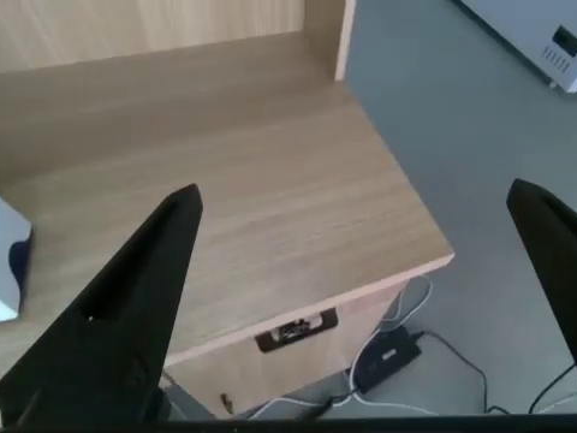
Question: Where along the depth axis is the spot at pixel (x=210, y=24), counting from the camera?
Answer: around 62.0 cm

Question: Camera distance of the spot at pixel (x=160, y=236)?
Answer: around 10.1 cm

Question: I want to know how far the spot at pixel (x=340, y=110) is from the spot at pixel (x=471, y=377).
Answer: around 94.6 cm

